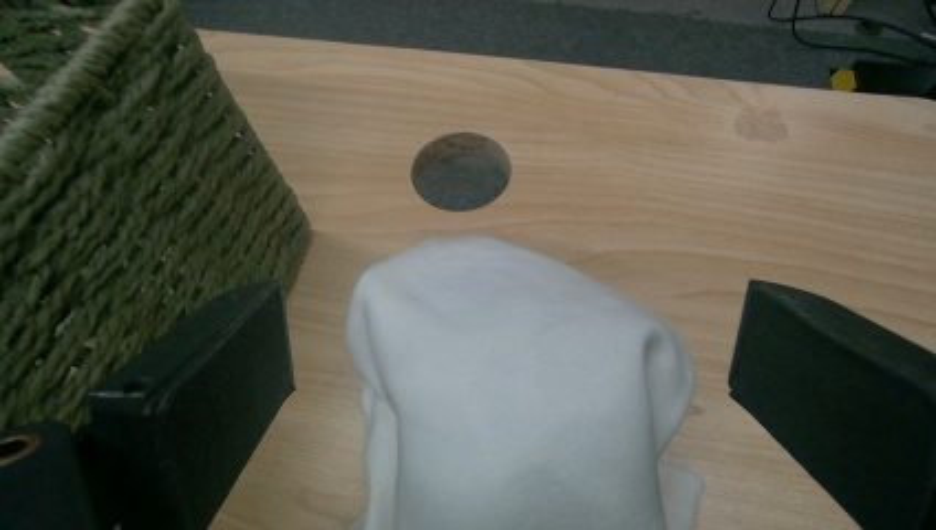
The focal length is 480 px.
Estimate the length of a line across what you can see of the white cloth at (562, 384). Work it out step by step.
Physical size: about 9.3 cm
Opposite edges: (365, 384), (692, 384)
Size in pixels = 692 - 365 = 327 px
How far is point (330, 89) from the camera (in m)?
0.274
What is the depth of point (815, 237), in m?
0.213
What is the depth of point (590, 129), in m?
0.249
